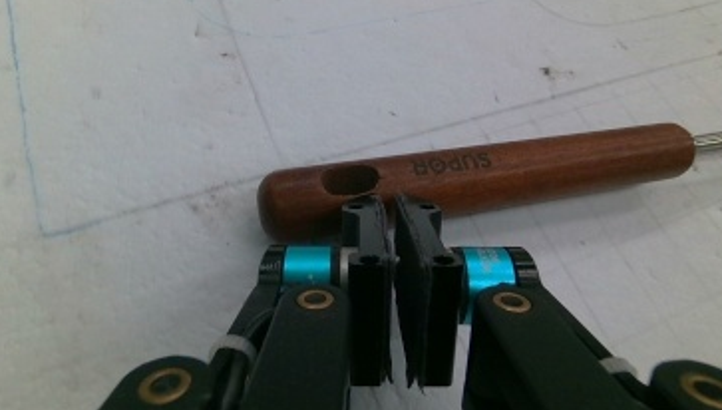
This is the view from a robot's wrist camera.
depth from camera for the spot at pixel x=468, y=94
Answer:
15.2 centimeters
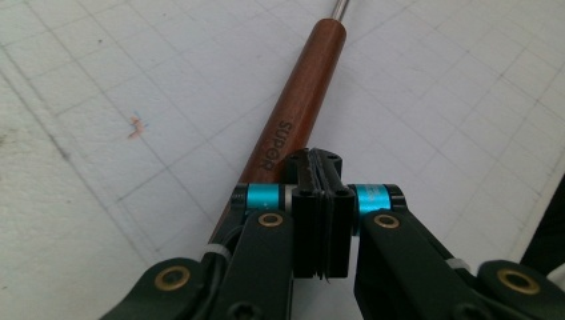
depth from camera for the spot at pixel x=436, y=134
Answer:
14.4 centimeters
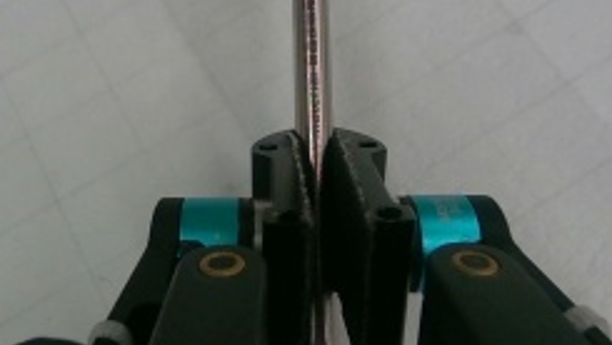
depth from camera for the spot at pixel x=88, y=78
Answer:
13.4 centimeters
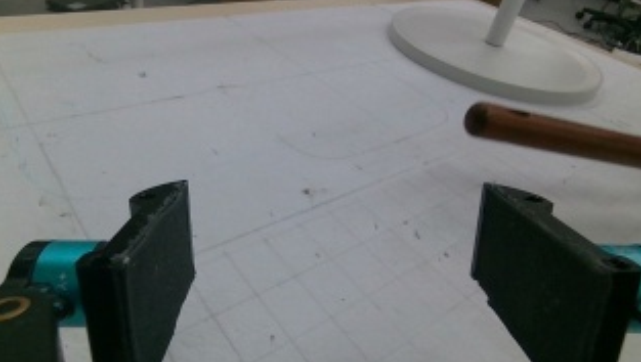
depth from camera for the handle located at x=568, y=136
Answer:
21.7 centimeters
